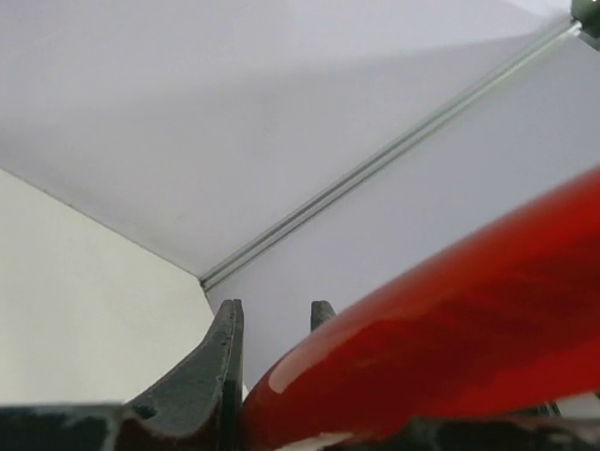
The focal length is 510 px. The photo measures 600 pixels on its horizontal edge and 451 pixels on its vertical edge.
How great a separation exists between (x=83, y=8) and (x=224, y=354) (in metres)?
0.621

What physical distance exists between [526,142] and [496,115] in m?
0.089

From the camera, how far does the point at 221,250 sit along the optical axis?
108.2cm

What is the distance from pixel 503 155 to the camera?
1014mm

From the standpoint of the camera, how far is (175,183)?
2.874ft

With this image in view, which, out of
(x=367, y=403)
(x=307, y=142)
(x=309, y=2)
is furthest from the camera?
(x=307, y=142)

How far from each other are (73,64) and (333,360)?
0.683 metres

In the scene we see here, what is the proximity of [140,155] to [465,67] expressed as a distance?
653 millimetres

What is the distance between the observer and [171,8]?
65.1cm

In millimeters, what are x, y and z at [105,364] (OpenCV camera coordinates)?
(-232, 165, 593)

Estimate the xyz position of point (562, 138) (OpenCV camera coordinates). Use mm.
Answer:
(500, -164, 985)

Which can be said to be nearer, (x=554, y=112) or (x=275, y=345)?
(x=275, y=345)

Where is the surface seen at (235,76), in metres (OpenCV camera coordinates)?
(-0.098, -0.224, 0.775)

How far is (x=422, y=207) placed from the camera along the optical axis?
103.1 cm

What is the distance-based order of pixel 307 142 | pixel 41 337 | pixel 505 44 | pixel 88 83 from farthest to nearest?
pixel 505 44
pixel 307 142
pixel 88 83
pixel 41 337

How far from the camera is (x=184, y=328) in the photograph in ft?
2.770

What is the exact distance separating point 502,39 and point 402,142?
271 mm

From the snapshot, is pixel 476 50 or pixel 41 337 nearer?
pixel 41 337

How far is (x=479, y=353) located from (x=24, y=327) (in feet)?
1.818

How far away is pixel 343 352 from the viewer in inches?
2.42

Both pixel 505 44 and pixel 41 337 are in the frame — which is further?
pixel 505 44

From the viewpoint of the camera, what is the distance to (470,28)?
3.122 feet

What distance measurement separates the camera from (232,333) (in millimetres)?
108
